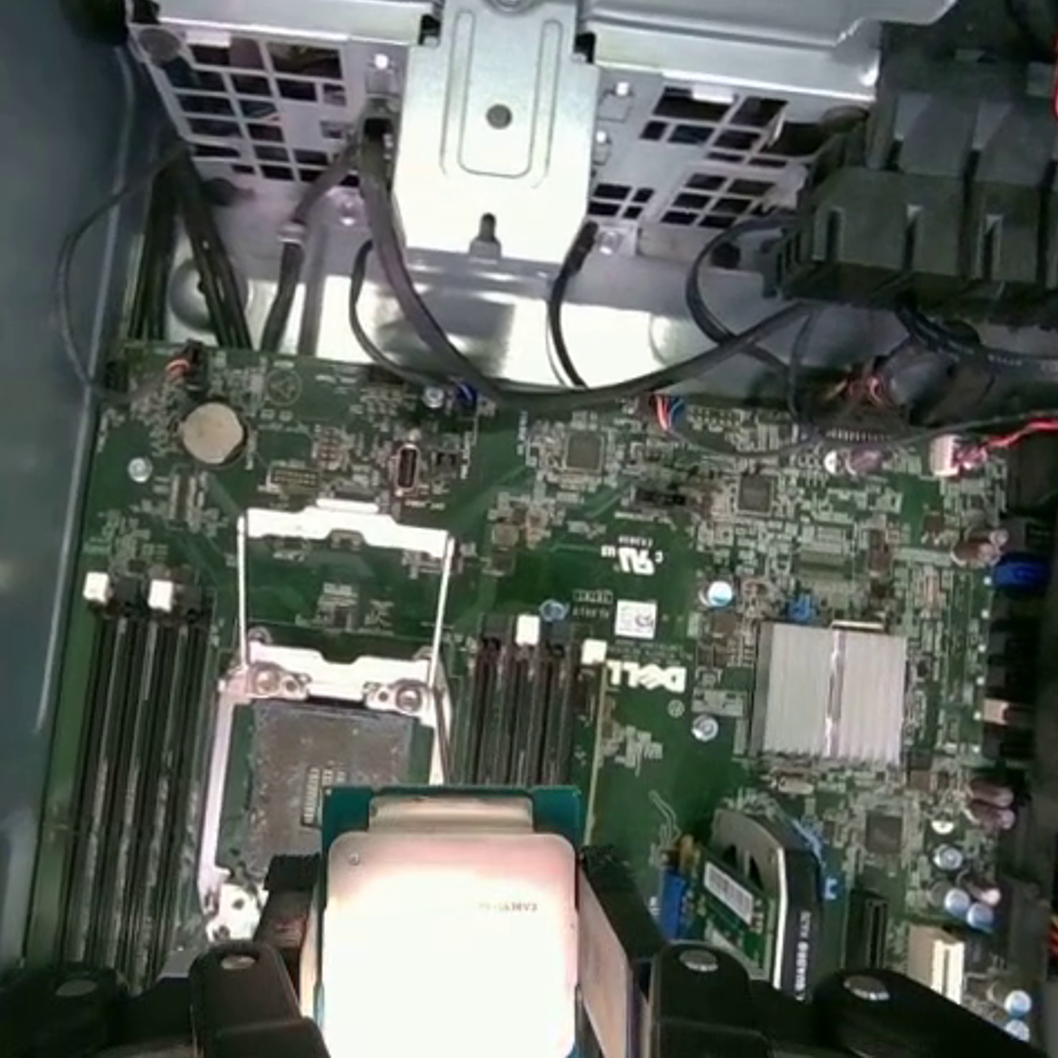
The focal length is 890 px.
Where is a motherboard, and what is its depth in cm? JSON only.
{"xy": [354, 575], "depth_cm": 29.3}
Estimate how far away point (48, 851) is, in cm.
28.5
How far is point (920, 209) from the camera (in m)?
0.225
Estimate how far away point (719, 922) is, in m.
0.245
